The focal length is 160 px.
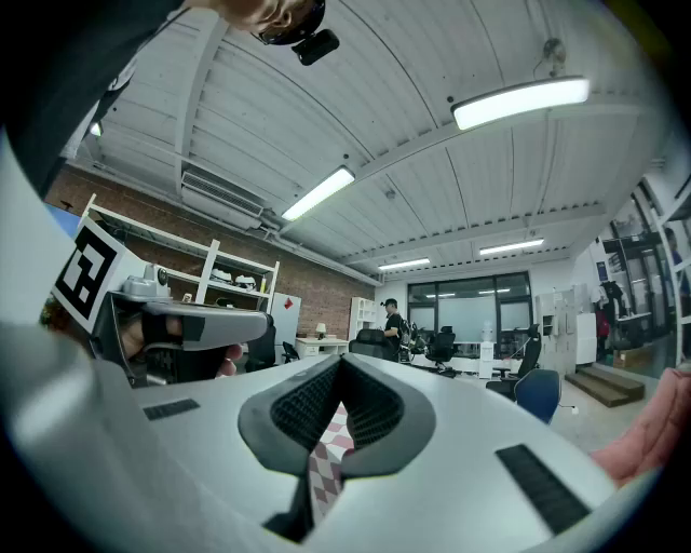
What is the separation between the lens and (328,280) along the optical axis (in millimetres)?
4317

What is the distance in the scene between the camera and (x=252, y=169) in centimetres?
180.6

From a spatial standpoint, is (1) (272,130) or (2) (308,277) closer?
(1) (272,130)

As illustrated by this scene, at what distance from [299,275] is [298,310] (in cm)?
105.6

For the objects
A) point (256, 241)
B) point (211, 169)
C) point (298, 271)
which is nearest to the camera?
point (211, 169)

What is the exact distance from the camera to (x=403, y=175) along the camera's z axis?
1.777 metres

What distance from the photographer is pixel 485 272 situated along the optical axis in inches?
144.94

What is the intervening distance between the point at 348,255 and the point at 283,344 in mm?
2758

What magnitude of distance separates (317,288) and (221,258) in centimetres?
231.5

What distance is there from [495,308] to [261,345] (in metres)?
5.293

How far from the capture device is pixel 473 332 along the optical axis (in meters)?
3.606

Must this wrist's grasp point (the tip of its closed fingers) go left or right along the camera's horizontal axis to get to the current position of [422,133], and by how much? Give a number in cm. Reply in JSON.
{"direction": "right", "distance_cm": 75.6}

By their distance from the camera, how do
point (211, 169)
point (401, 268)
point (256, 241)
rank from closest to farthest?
point (211, 169), point (256, 241), point (401, 268)

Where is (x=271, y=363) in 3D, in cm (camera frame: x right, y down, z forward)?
(-106.3, 127.5, 206.8)

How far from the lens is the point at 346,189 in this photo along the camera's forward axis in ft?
5.981

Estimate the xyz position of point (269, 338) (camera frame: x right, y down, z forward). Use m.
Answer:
(-1.104, 0.926, 2.163)

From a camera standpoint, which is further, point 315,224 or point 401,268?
point 401,268

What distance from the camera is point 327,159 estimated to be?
167.0 centimetres

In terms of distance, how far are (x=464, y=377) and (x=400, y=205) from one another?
13.076 ft

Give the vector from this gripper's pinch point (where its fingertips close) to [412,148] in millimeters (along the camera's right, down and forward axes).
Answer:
(634, -1227, 1122)

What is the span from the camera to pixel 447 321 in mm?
4185

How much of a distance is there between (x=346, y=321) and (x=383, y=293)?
180.0 cm

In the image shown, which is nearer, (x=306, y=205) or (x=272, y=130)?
(x=272, y=130)

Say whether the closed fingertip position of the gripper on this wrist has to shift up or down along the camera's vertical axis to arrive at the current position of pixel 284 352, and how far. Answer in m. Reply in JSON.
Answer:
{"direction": "down", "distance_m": 1.263}

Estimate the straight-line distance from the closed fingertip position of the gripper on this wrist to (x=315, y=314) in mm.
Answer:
3952

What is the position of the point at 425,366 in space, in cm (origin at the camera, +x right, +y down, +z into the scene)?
(225.8, 257.5, 395.8)

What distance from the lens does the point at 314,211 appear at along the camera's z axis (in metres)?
2.334
